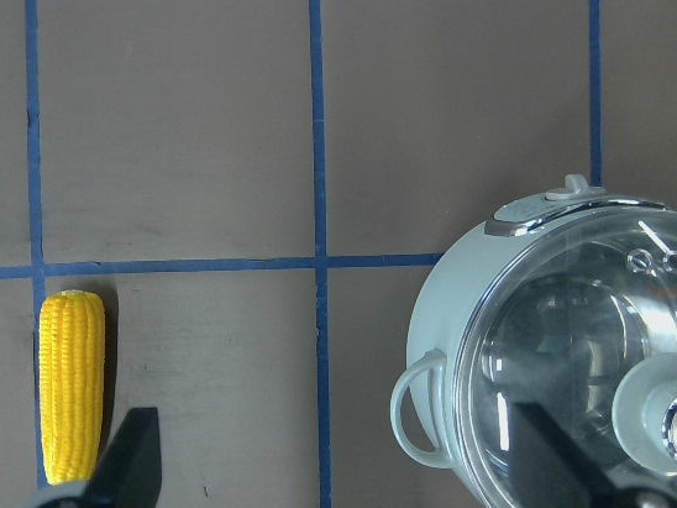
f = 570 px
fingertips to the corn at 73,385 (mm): 341
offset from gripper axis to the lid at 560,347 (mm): 195 to the right, 72 down
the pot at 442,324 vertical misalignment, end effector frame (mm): 43 down
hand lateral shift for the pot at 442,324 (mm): 95 to the right
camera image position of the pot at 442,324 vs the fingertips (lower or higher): higher
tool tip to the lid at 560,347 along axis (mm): 264
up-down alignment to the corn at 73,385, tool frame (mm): 104 down
